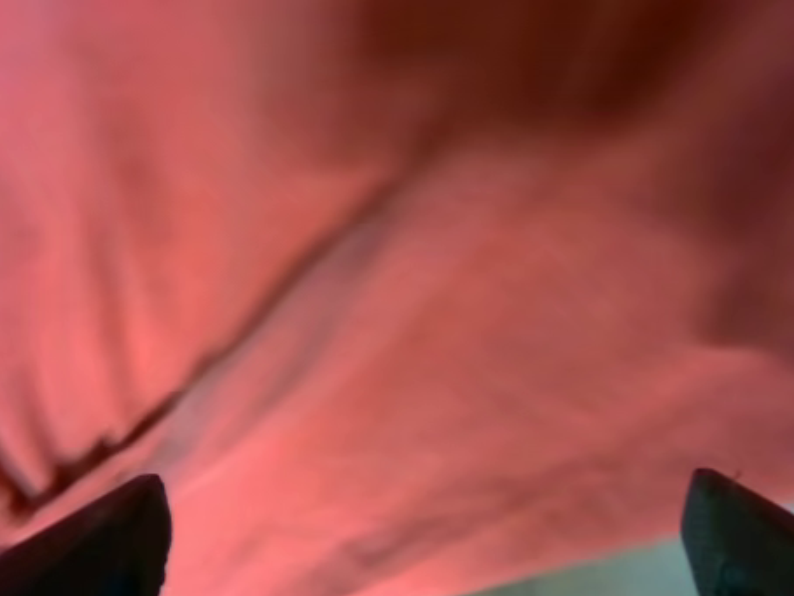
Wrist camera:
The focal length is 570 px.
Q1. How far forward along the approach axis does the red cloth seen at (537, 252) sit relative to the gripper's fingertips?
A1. About 52 mm, forward only.

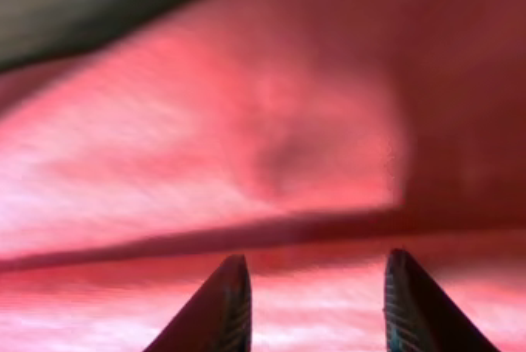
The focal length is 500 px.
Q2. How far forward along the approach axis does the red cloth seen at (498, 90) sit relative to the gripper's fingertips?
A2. About 25 mm, forward only.

